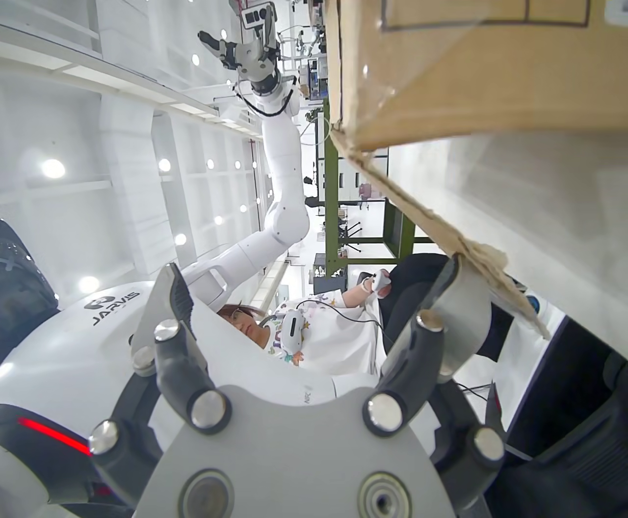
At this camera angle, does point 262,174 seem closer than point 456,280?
No

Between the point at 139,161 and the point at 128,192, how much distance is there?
661 mm

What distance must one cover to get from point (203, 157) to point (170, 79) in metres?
1.730

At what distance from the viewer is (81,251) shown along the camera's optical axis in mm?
3570

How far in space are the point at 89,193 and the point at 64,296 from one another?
167.9 centimetres

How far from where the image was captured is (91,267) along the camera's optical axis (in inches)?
145.96

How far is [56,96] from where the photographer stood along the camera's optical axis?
128.74 inches

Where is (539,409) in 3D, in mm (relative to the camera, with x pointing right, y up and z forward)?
(415, -290, 357)

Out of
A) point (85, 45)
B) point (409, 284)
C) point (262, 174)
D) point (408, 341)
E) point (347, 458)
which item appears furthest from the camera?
point (262, 174)

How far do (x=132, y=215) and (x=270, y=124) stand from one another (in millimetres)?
4844

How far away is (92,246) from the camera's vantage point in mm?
3715

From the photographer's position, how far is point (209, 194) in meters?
5.987

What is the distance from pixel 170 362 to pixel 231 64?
0.524 meters

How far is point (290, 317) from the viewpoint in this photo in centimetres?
84.3

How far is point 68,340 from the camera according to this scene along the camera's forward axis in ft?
0.778

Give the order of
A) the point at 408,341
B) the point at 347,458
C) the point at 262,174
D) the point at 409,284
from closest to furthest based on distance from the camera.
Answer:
1. the point at 347,458
2. the point at 408,341
3. the point at 409,284
4. the point at 262,174

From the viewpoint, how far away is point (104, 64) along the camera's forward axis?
11.253ft

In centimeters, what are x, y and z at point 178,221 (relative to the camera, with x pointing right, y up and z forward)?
(-283.7, 53.7, 521.5)

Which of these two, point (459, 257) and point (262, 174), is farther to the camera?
point (262, 174)

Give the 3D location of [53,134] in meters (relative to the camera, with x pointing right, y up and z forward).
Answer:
(-3.873, 1.701, 3.299)

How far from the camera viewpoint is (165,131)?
4887mm

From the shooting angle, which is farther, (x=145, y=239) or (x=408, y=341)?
(x=145, y=239)

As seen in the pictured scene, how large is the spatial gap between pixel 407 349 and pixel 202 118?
22.850 feet
